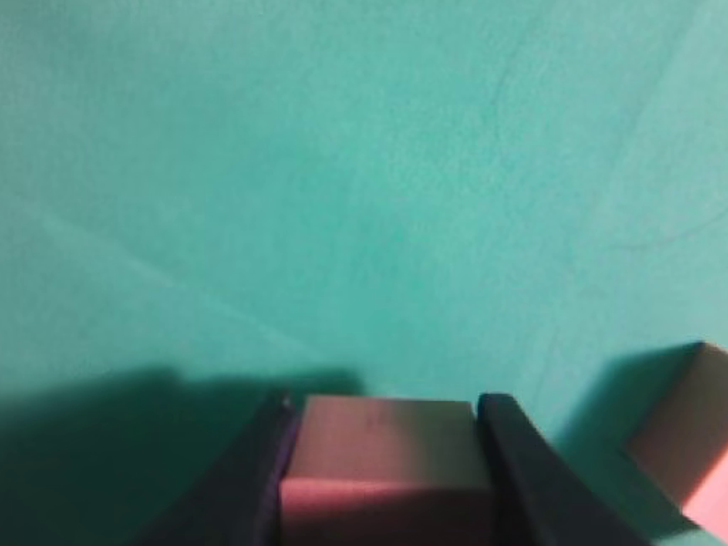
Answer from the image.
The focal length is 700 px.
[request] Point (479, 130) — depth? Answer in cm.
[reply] 14.8 cm
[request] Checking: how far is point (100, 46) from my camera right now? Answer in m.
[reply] 0.150 m
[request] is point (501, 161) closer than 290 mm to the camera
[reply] yes
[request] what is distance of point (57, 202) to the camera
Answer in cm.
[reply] 15.5 cm
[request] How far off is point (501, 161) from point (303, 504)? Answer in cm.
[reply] 8.5 cm
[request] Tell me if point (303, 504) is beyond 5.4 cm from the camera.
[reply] yes
